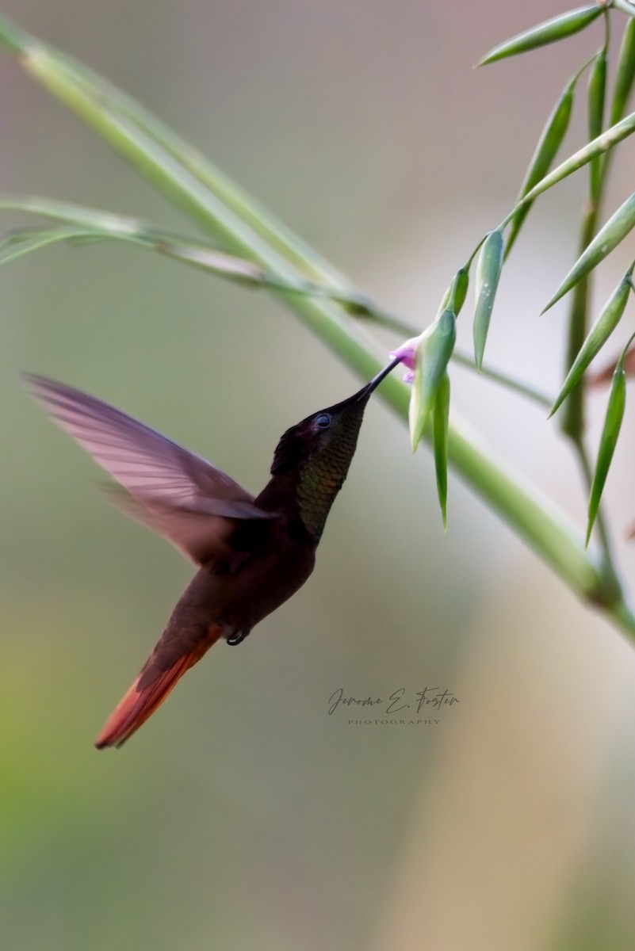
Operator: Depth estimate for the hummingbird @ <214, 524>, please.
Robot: It's roughly 25.9 centimeters from the lens.
